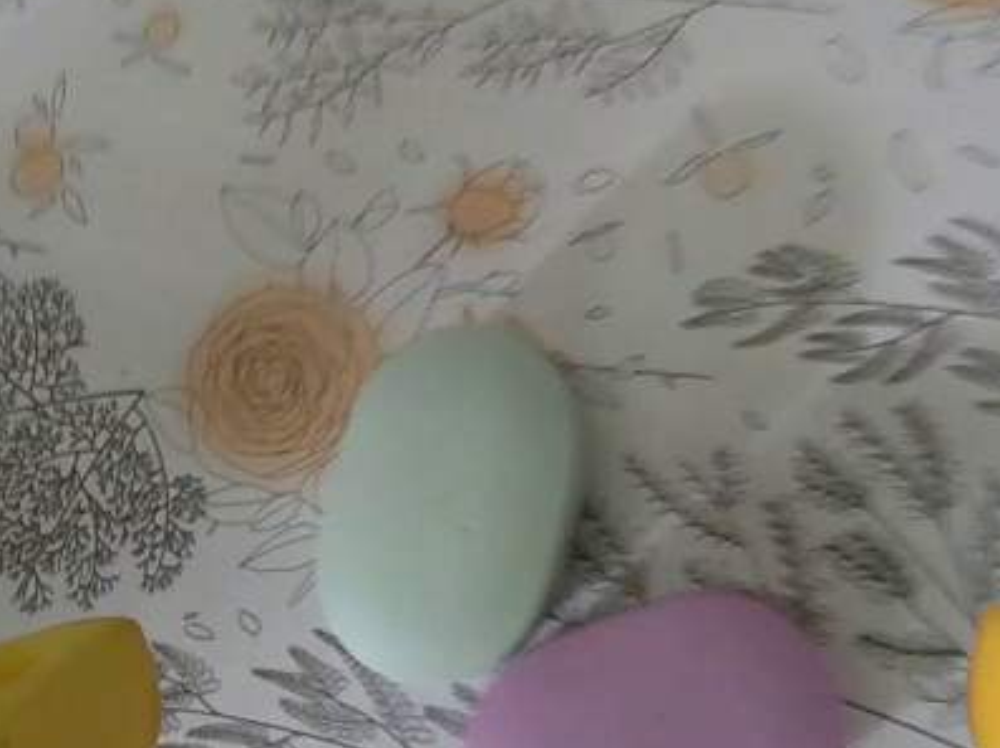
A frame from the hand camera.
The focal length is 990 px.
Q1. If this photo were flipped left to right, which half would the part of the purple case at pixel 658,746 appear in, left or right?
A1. left

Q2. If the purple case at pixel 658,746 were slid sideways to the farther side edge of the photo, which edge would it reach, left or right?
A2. left

